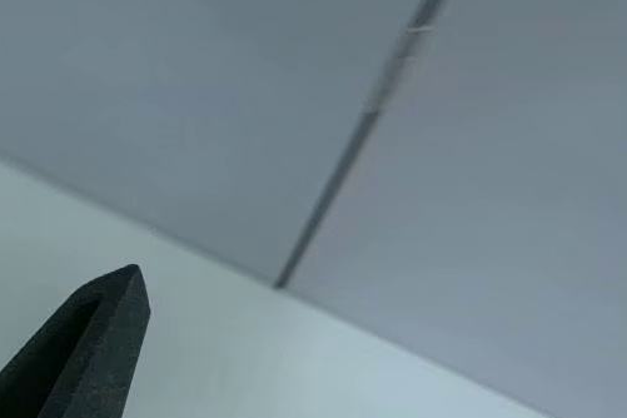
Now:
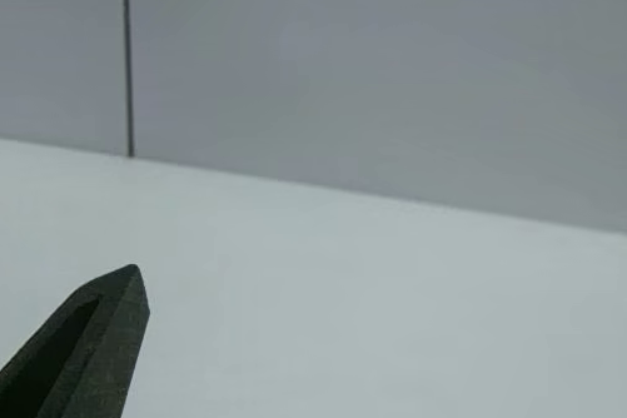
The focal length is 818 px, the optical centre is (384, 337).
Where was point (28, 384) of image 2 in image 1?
on the gripper
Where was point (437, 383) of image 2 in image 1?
out of view
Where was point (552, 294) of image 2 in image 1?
out of view
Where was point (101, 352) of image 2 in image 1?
on the gripper
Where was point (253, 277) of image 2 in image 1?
out of view
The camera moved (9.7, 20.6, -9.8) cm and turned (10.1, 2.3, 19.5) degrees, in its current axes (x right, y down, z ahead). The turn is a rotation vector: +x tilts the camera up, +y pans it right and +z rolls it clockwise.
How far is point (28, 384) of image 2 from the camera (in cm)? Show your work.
Match in image 1: it moves with the camera, so can't triangulate
Estimated depth ≈ 9.8 cm
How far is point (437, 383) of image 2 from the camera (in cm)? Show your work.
Match in image 1: out of view, so can't triangulate
Estimated depth ≈ 48.1 cm
